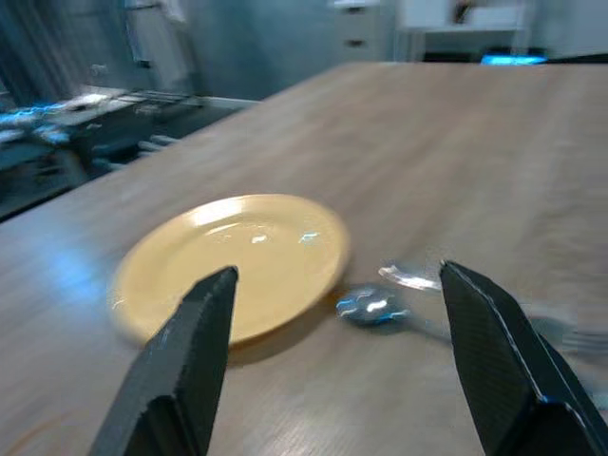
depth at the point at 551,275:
28.9 cm.
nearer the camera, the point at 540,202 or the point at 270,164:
The point at 540,202.
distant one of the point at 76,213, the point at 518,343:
The point at 76,213.
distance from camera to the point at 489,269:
30.2 cm.
